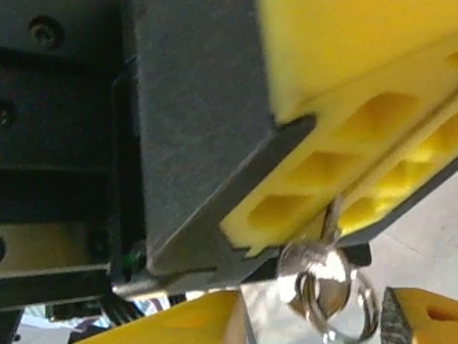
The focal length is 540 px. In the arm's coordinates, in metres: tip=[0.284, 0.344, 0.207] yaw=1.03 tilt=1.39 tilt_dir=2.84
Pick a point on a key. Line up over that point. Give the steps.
Key: pixel (323, 278)
Spot straight below the gripper: (314, 318)
Offset right in the picture ~ 0.006 m
Offset up in the picture ~ 0.004 m
Picture right, in the arm's axes = (cos(yaw), sin(yaw)) = (cos(1.03), sin(1.03)) = (0.515, 0.857)
Picture up, in the arm's axes = (-sin(yaw), cos(yaw)) = (-0.857, 0.515)
Move = offset right * picture right + offset up * picture up = 0.006 * (0.515, 0.857) + 0.004 * (-0.857, 0.515) = (0.000, 0.007) m
Target = tip + move = (0.284, 0.344) + (0.000, 0.007) = (0.284, 0.351) m
Distance to move = sqrt(0.000**2 + 0.007**2) = 0.007 m
Lined up to begin with (within 0.02 m)? 0.007 < 0.02, so yes
